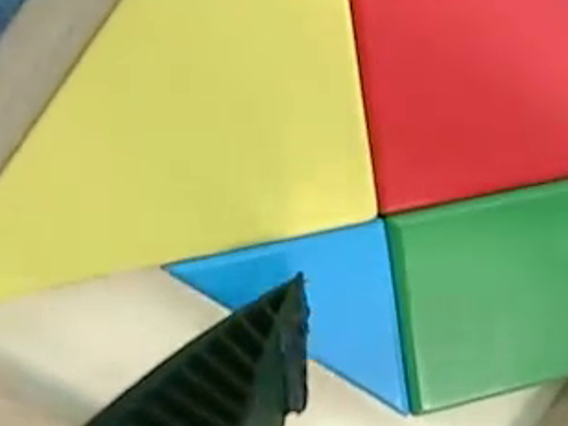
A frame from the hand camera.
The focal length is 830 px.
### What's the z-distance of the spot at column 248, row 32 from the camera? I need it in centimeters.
12.0 centimeters.

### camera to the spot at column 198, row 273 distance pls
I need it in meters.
0.128 meters.

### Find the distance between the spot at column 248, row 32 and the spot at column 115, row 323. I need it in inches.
2.0 inches.

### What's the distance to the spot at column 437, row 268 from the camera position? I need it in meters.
0.134 meters.

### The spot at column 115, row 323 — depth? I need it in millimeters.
135 millimeters.

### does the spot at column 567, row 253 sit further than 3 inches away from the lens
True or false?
True.

